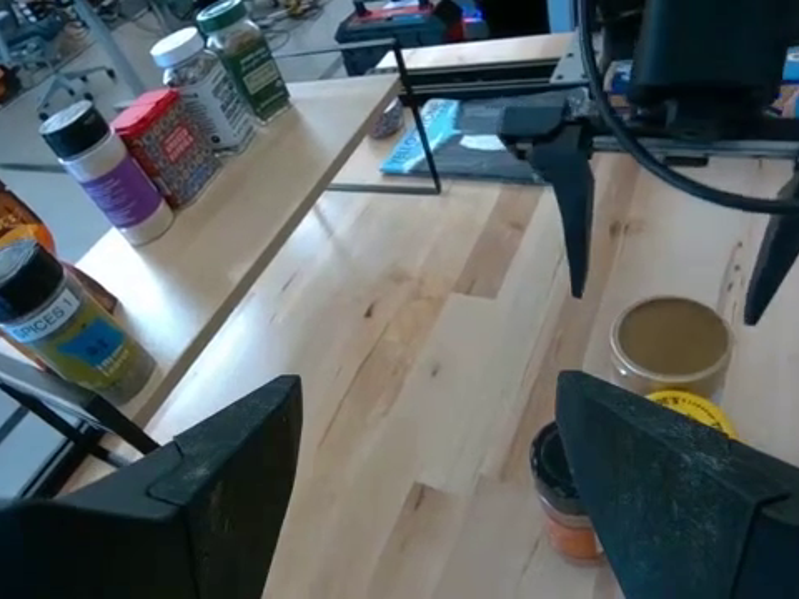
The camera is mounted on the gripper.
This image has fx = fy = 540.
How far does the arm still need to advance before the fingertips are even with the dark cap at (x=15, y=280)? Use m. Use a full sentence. Along the gripper's pointing direction, the dark cap at (x=15, y=280) lies ahead of the fingertips by 0.156 metres.
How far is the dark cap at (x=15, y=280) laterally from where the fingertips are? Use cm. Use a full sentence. Lining my fingers up with the dark cap at (x=15, y=280) takes a sideways move of 18.8 centimetres to the left.
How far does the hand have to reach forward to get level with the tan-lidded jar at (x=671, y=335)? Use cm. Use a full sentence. Moving straight along its axis, the tool tip reaches the level of the tan-lidded jar at (x=671, y=335) after 17.0 centimetres.
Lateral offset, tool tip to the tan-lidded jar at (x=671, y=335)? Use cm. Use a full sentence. The lateral move that lines the hand up with the tan-lidded jar at (x=671, y=335) is 15.0 centimetres to the right.
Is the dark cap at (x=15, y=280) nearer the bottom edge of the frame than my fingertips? No.
